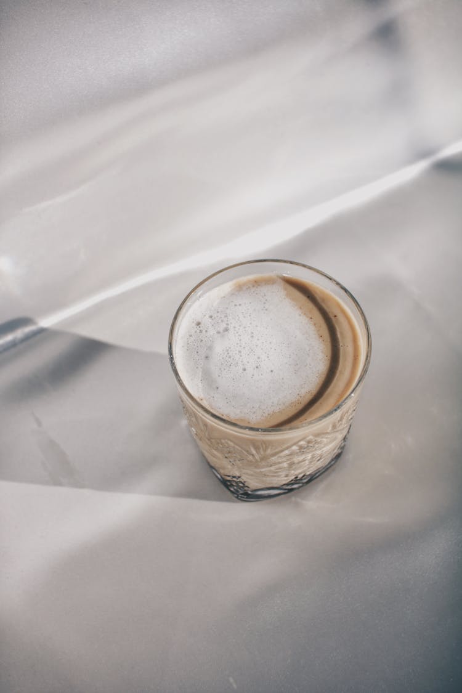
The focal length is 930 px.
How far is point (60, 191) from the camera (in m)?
0.53
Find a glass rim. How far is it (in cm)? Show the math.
Pixel: (273, 428)
Edges: (168, 356), (371, 350)
Size in pixels = sqrt((371 - 168)^2 + (356 - 350)^2) = 203 px
Real size ≈ 8.3 cm
Depth = focal length * real size / size in pixels = 930 * 8.3 / 203 = 38.0 cm
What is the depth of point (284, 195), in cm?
57.0
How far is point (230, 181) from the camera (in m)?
0.56
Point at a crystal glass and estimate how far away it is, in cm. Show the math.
Pixel: (270, 447)
Edges: (263, 497), (283, 260)
Size in pixels = sqrt((283 - 263)^2 + (497 - 260)^2) = 238 px
Real size ≈ 10.5 cm
Depth = focal length * real size / size in pixels = 930 * 10.5 / 238 = 41.0 cm
